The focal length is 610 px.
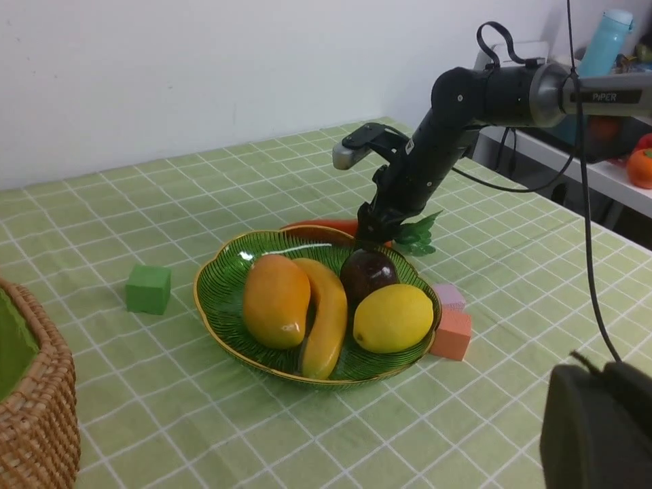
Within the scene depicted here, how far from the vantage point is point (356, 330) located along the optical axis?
1.950ft

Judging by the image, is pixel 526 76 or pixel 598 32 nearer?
pixel 526 76

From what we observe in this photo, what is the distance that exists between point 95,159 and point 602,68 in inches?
40.50

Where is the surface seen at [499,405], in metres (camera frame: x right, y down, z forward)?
(0.168, 0.156, 0.587)

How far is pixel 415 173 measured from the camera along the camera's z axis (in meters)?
0.641

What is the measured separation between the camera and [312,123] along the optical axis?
1.033 m

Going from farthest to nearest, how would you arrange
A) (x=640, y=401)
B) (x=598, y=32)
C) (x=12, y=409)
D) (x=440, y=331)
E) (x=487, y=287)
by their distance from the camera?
(x=598, y=32), (x=487, y=287), (x=440, y=331), (x=12, y=409), (x=640, y=401)

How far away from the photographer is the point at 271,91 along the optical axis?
0.933 meters

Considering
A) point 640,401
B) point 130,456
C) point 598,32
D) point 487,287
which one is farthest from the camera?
point 598,32

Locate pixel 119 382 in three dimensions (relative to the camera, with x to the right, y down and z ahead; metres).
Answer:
(-0.178, 0.119, 0.541)

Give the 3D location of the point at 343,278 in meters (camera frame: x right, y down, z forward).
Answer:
(0.019, 0.036, 0.646)

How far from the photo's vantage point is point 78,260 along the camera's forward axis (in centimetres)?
67.2

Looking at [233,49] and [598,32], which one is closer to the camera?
[233,49]

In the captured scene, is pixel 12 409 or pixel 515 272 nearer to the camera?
pixel 12 409

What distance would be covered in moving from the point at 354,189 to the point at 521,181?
0.524 meters

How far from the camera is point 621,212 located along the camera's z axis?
3.836 feet

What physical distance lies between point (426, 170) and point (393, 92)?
51.8 centimetres

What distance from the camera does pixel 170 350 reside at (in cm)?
57.9

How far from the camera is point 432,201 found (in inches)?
36.14

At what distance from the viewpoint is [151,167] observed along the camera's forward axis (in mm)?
864

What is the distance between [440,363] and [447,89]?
0.273 meters

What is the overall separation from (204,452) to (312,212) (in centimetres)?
40.2

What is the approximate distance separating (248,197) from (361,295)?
0.924 ft
